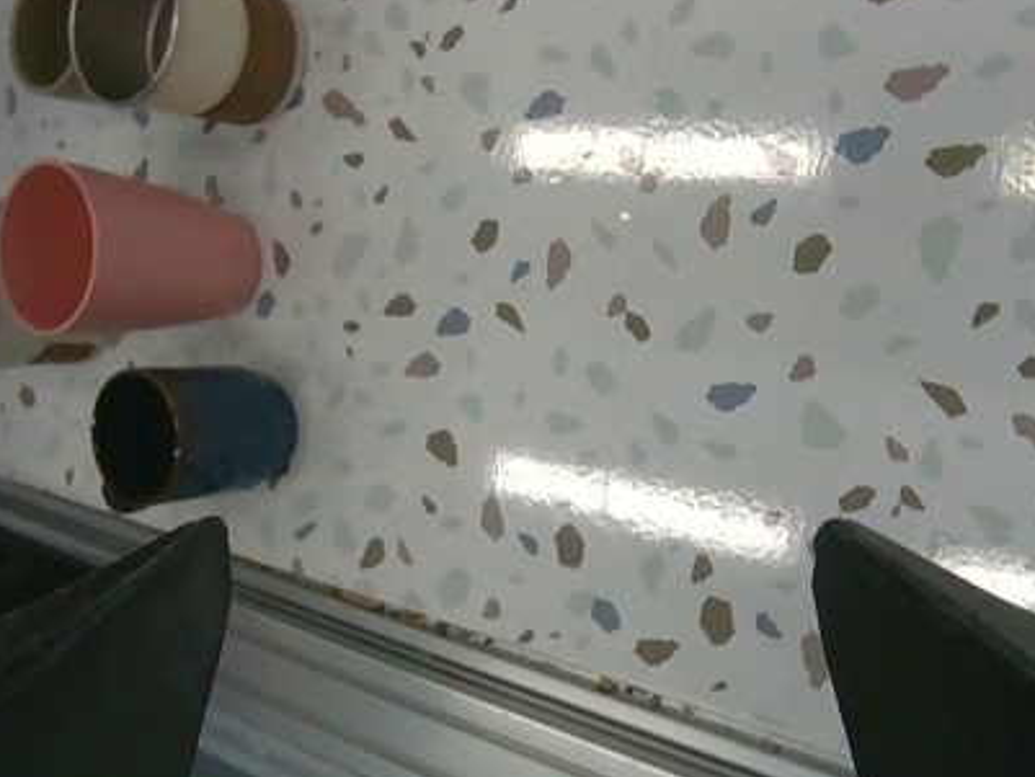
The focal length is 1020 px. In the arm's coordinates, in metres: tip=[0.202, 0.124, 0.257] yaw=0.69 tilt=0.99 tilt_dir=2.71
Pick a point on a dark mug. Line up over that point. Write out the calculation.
Dark mug: at (192, 432)
Going straight down, the gripper lands at: (913, 457)
Error right in the picture ≈ -0.288 m
Error up in the picture ≈ 0.004 m
Picture right, in the arm's axes = (cos(yaw), sin(yaw)) = (cos(0.69), sin(0.69)) = (0.771, 0.637)
Picture up, in the arm's axes = (-sin(yaw), cos(yaw)) = (-0.637, 0.771)
Move = error right · picture right + error up · picture up = -0.288 · (0.771, 0.637) + 0.004 · (-0.637, 0.771) = (-0.225, -0.180) m
Goal = tip + move = (0.202, 0.124) + (-0.225, -0.180) = (-0.023, -0.056) m
Distance to move = √((-0.225)² + (-0.180)²) = 0.288 m
Already lined up (within 0.02 m)? 0.288 ≥ 0.02, so no
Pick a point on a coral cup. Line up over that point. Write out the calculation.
Coral cup: at (127, 249)
Going straight down, the gripper lands at: (913, 457)
Error right in the picture ≈ -0.309 m
Error up in the picture ≈ 0.085 m
Picture right, in the arm's axes = (cos(yaw), sin(yaw)) = (cos(0.69), sin(0.69)) = (0.771, 0.637)
Picture up, in the arm's axes = (-sin(yaw), cos(yaw)) = (-0.637, 0.771)
Move = error right · picture right + error up · picture up = -0.309 · (0.771, 0.637) + 0.085 · (-0.637, 0.771) = (-0.292, -0.131) m
Goal = tip + move = (0.202, 0.124) + (-0.292, -0.131) = (-0.090, -0.007) m
Distance to move = √((-0.292)² + (-0.131)²) = 0.320 m
Already lined up (within 0.02 m)? 0.320 ≥ 0.02, so no
